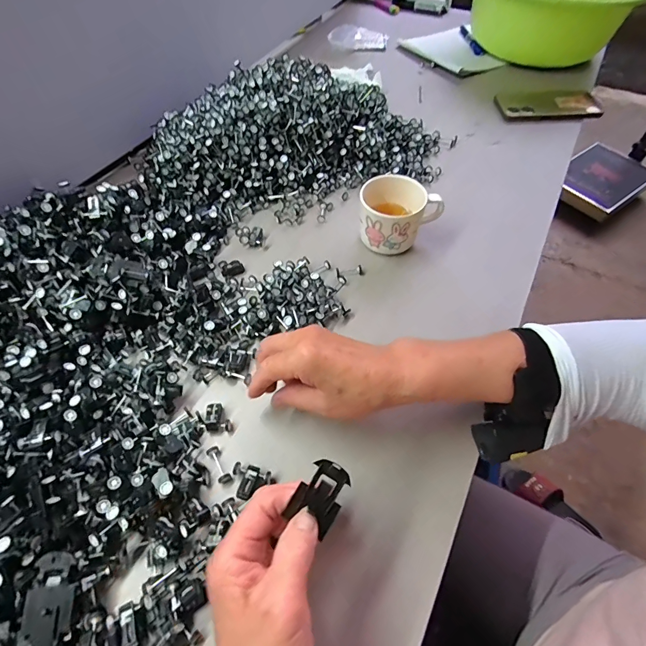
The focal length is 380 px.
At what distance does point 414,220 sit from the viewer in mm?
420

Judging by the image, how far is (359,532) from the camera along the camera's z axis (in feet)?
1.006

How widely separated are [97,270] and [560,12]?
834 mm

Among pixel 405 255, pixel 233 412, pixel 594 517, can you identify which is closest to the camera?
pixel 233 412

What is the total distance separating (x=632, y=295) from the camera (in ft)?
4.388

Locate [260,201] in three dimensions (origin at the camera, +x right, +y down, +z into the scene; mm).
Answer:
(-84, -164, 514)

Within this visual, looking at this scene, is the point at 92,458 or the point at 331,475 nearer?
the point at 331,475

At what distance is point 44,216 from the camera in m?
0.380

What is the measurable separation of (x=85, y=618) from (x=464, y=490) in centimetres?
28.9

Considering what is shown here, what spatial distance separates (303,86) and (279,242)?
0.736ft

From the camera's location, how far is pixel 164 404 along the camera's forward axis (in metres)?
0.347

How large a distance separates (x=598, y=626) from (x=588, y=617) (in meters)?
0.016

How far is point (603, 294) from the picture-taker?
4.394ft

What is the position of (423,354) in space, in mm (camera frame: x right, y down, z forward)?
(77, 25, 294)

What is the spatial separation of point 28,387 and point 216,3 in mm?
1142

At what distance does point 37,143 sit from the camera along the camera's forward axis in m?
1.057

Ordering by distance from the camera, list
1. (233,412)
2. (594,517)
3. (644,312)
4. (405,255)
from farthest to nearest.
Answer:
1. (644,312)
2. (594,517)
3. (405,255)
4. (233,412)

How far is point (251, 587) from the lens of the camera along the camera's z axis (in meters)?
0.212

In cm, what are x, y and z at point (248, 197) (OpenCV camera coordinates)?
(-10.0, -16.8, 51.3)

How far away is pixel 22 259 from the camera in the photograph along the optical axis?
0.379 meters

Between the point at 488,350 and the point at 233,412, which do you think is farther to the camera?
the point at 233,412

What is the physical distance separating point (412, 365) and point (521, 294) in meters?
0.242

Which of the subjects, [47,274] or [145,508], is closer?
[145,508]
